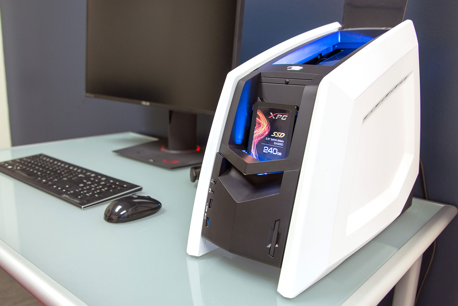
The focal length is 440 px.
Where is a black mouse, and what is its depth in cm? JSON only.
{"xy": [131, 208], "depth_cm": 85.5}
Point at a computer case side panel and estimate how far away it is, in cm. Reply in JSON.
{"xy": [353, 158], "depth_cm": 65.7}
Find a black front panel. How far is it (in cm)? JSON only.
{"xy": [257, 180], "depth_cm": 69.1}
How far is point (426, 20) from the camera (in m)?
0.989
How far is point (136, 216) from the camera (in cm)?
86.3
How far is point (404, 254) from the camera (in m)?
0.764
